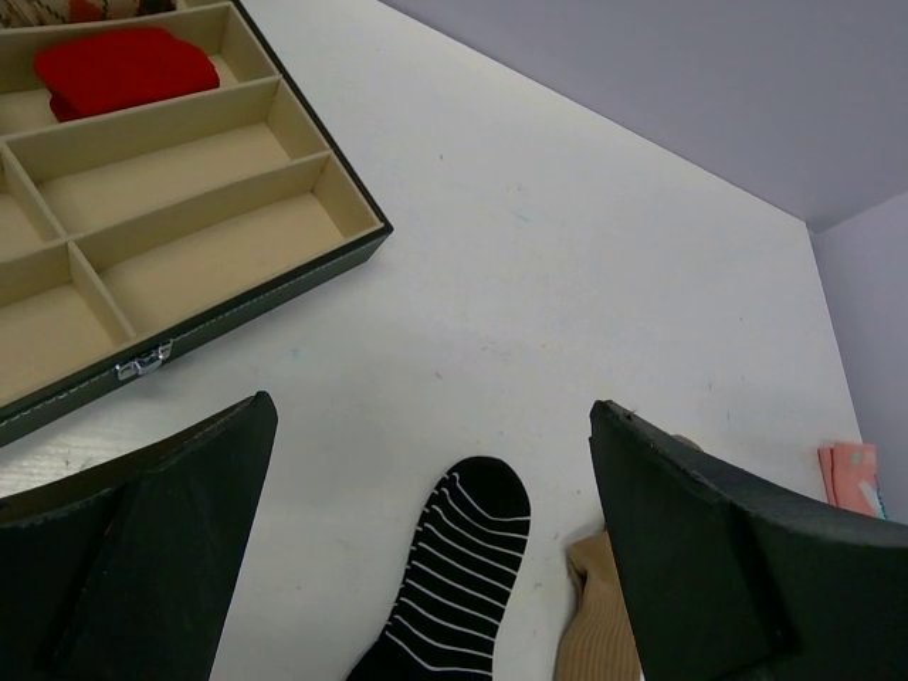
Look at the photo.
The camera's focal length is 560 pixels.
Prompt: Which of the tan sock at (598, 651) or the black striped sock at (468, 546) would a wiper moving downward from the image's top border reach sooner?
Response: the black striped sock

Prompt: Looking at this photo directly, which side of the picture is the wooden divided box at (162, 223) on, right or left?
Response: left

